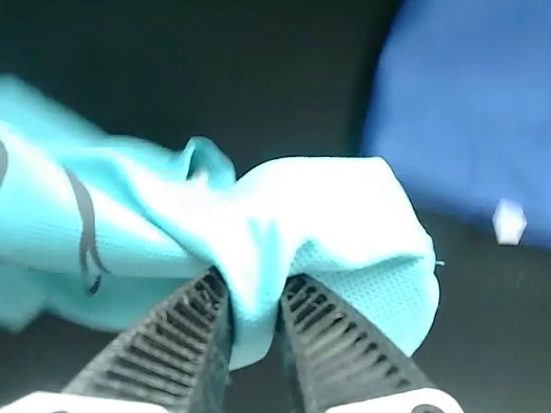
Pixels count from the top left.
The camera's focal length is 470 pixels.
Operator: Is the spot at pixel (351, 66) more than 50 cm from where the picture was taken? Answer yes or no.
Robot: no
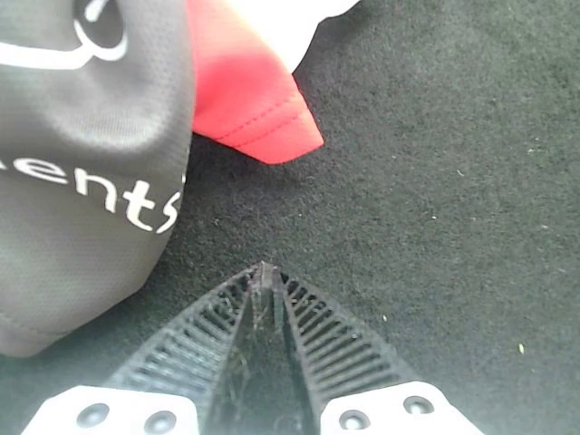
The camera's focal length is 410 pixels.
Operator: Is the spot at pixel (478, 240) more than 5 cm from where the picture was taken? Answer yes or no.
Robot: yes
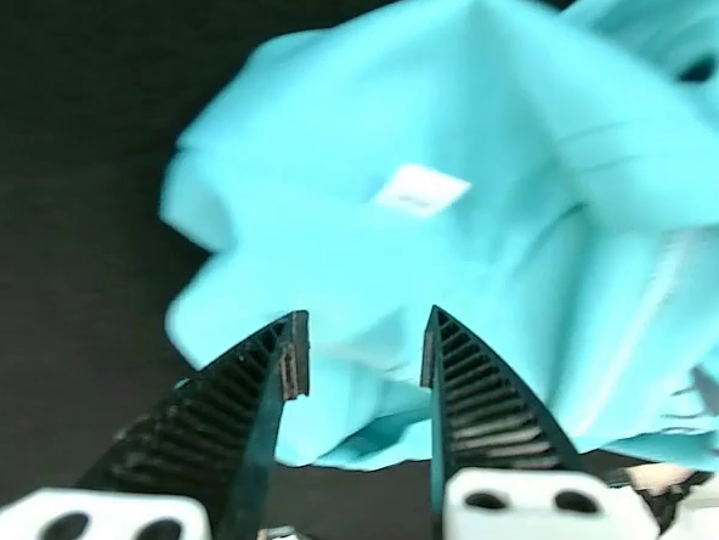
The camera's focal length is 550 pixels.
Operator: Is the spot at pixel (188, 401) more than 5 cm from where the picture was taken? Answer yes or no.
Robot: yes
